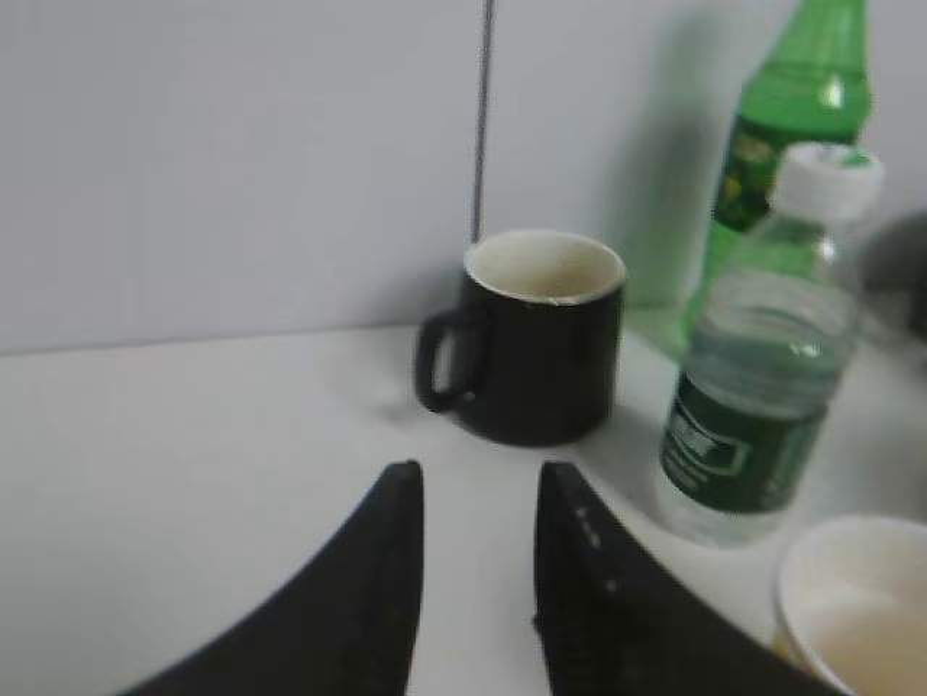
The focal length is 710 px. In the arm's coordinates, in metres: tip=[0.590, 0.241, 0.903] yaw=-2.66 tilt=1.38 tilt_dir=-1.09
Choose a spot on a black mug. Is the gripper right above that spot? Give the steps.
Black mug: at (536, 341)
Going straight down, the gripper lands: below the image
Offset right in the image ≈ 0.033 m
Offset up in the image ≈ 0.193 m
Image right, in the arm's axes = (cos(yaw), sin(yaw)) = (cos(-2.66), sin(-2.66)) = (-0.886, -0.463)
Image up, in the arm's axes = (-sin(yaw), cos(yaw)) = (0.463, -0.886)
Move = offset right × image right + offset up × image up = 0.033 × (-0.886, -0.463) + 0.193 × (0.463, -0.886) = (0.060, -0.186) m
New position = tip + move = (0.590, 0.241) + (0.060, -0.186) = (0.650, 0.055) m
Distance to move = √(0.060² + (-0.186)²) = 0.195 m
Lined up (within 0.02 m)? 0.195 ≥ 0.02, so no
